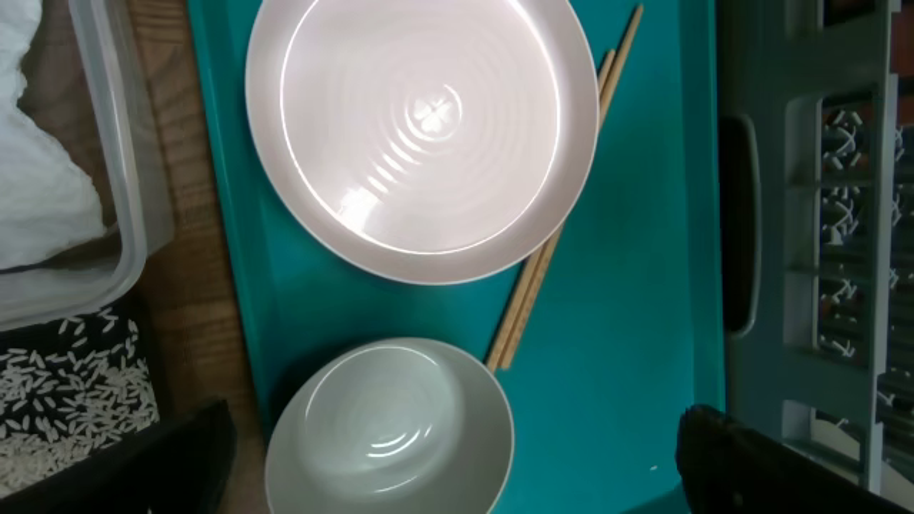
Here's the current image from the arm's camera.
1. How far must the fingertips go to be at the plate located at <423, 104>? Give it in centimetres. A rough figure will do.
20
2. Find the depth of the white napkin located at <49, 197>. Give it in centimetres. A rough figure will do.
20
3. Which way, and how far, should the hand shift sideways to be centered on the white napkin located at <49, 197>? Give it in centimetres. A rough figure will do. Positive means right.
-18
